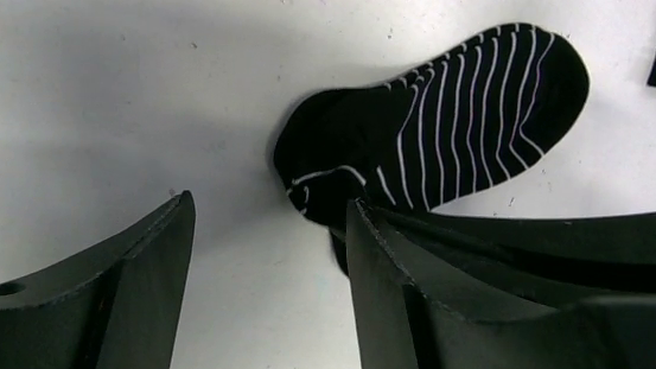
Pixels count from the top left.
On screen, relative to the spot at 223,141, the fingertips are lower.
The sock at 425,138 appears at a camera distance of 0.218m.
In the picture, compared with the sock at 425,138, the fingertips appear lower.
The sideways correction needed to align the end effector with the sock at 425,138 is 0.069m right.
